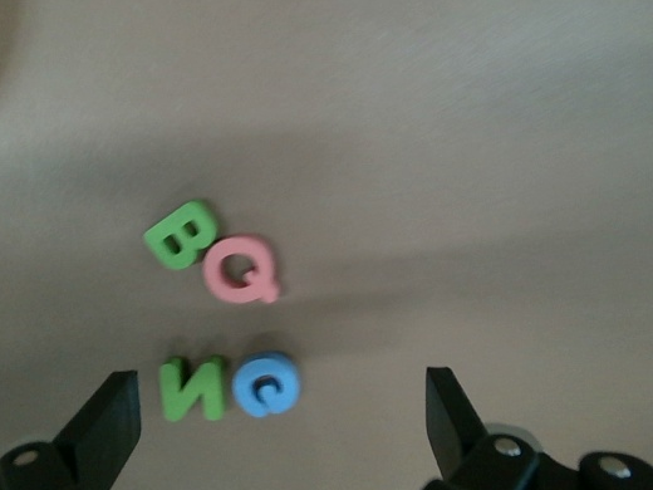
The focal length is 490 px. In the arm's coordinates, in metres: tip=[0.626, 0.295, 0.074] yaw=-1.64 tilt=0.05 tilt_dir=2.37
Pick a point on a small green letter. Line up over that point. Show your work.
Small green letter: pixel (181, 393)
Spot straight below the gripper: (295, 299)
Error right in the image ≈ -0.057 m
Error up in the image ≈ -0.046 m
Image right, in the arm's axes = (cos(yaw), sin(yaw)) = (cos(-1.64), sin(-1.64)) = (-0.069, -0.998)
Image up, in the arm's axes = (-sin(yaw), cos(yaw)) = (0.998, -0.069)
Move = error right × image right + error up × image up = -0.057 × (-0.069, -0.998) + (-0.046) × (0.998, -0.069) = (-0.042, 0.060) m
Goal = tip + move = (0.626, 0.295) + (-0.042, 0.060) = (0.584, 0.355) m
Length of the move = √((-0.042)² + 0.060²) = 0.073 m
Lined up to begin with (within 0.02 m)? 0.073 ≥ 0.02, so no
